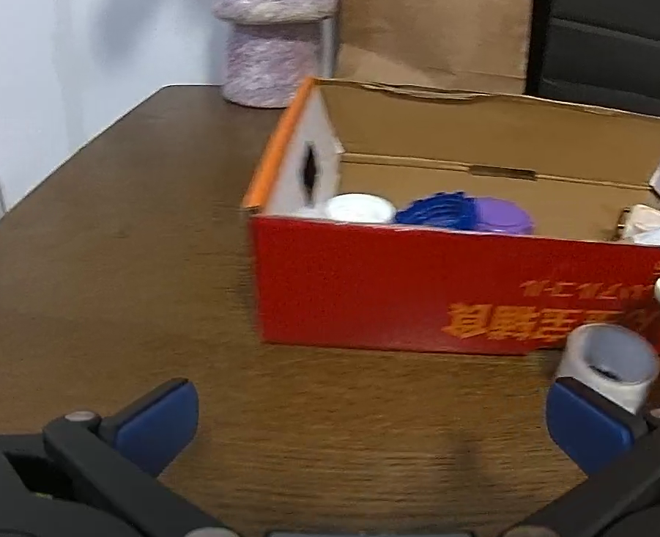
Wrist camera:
- what is distance of the spot at pixel [545, 142] to the camera
Roughly is fine.
- Roughly 41 centimeters.
- Distance, the spot at pixel [105, 85] to the spot at pixel [605, 68]? Roughly is fine.
- Roughly 62 centimeters.
- Tell me how far into the scene the spot at pixel [56, 337] sits, measured from the camera. Roughly is fine.
- Roughly 26 centimeters.
